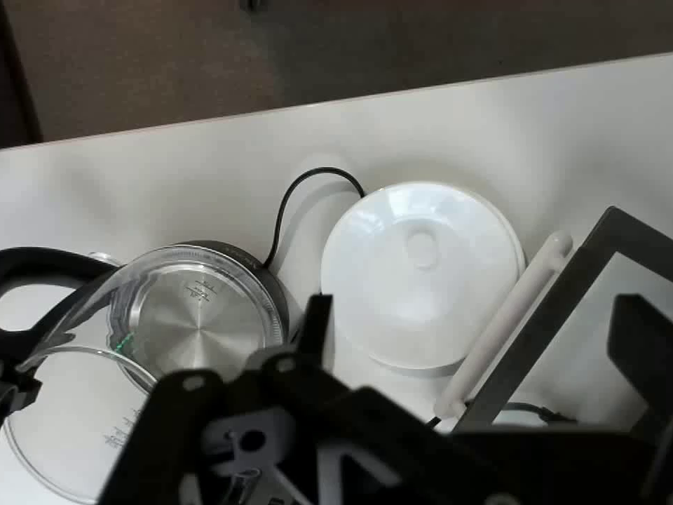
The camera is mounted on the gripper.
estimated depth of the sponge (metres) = Not visible
direct distance pixel [419, 31]–pixel [586, 57] (metres) = 0.36
how much farther pixel [148, 31] is than pixel [216, 304] (metres) = 0.80
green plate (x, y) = No green plate visible
distance from camera to the plate (metres) = 0.46
